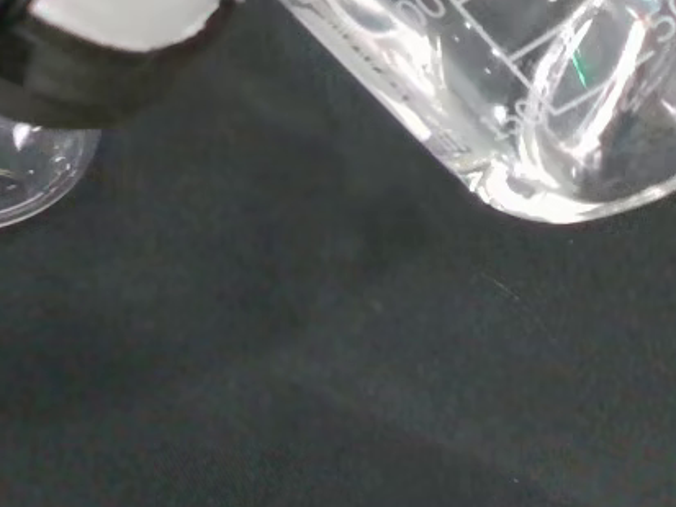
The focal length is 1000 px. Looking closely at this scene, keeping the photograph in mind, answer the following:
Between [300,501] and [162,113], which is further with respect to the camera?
[162,113]

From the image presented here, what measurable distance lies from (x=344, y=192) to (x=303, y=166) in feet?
0.041

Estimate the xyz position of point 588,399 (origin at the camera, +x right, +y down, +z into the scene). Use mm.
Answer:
(62, 36, 249)

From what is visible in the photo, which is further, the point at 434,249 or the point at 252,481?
the point at 434,249

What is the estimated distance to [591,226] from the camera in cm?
27.2

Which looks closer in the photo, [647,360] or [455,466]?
[455,466]

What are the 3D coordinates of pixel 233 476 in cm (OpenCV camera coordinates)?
(-2.2, 4.8, 21.8)

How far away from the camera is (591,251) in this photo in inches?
10.57

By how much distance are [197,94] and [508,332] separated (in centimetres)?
10.0

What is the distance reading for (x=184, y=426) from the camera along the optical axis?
220 millimetres

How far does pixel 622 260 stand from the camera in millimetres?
270

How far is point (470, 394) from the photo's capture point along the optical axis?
241 mm

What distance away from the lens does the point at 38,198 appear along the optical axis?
0.764ft

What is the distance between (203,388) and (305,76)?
0.302 feet

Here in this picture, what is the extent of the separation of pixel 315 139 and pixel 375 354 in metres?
0.060

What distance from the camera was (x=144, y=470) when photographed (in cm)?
21.4

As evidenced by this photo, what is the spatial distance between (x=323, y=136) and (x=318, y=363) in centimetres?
6.3

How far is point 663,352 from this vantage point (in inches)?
10.27

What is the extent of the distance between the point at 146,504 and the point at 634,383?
0.406 feet

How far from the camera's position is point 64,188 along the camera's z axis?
23.6 centimetres

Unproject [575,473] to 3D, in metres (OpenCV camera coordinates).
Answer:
(0.056, 0.052, 0.240)
